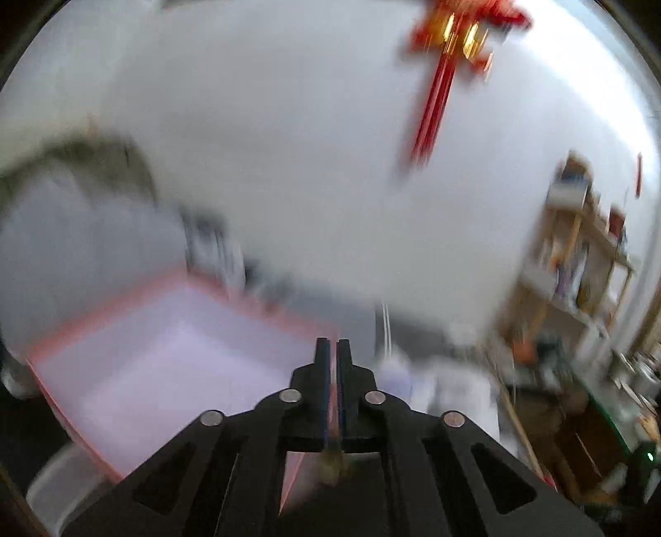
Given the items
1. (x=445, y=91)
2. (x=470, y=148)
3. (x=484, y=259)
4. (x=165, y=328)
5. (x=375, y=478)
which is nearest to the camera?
(x=375, y=478)

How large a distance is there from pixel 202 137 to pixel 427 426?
97.2cm

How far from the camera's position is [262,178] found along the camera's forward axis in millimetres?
749

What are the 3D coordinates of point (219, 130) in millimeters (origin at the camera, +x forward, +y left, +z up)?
(701, 376, 506)

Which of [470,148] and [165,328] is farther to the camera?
[470,148]

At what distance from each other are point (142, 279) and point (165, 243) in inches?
2.97

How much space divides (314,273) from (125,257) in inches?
24.04

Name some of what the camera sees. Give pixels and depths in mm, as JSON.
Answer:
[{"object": "red box", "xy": [165, 351], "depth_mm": 373}]

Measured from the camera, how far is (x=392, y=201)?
73.4 cm

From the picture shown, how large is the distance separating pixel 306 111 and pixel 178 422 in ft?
2.725

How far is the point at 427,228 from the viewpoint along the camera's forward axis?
0.749 metres

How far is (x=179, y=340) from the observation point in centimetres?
41.3

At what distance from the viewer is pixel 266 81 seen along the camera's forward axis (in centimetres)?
63.1

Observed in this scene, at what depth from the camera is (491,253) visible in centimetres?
74.7

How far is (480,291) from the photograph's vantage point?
0.796 meters

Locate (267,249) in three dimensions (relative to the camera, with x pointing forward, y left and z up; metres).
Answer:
(0.826, 0.211, 0.098)

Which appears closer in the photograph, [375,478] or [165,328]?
[375,478]

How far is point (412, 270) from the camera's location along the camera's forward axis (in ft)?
2.620
